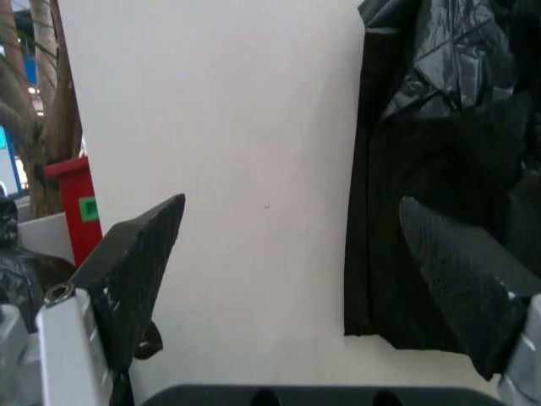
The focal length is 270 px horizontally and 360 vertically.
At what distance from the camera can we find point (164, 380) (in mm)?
487

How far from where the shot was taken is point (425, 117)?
0.332 metres

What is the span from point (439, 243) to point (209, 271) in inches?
15.77

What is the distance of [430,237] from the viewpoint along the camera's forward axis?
0.097 metres

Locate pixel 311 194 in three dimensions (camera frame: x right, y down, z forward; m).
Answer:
(0.068, -0.014, 0.432)

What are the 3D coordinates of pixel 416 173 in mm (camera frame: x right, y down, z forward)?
(193, -32, 356)

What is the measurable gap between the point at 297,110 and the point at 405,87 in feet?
0.486

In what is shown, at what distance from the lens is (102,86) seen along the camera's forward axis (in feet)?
1.344

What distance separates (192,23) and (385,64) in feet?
0.881

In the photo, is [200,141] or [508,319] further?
[200,141]

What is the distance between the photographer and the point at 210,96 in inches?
16.15

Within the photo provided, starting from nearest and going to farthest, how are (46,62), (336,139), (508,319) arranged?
(508,319)
(336,139)
(46,62)

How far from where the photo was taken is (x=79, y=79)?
0.409 metres

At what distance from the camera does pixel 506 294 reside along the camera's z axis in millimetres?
67

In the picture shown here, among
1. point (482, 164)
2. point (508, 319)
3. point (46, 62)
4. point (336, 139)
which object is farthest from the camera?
point (46, 62)

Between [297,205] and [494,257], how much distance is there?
0.358 metres

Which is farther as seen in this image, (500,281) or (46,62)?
(46,62)

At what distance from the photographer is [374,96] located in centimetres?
34.4

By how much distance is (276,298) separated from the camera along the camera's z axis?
1.509 feet

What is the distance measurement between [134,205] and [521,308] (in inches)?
18.24

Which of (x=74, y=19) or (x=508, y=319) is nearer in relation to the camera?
(x=508, y=319)

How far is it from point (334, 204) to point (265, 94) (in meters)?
0.165

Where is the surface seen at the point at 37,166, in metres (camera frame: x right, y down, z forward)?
(-0.630, -0.083, 0.741)
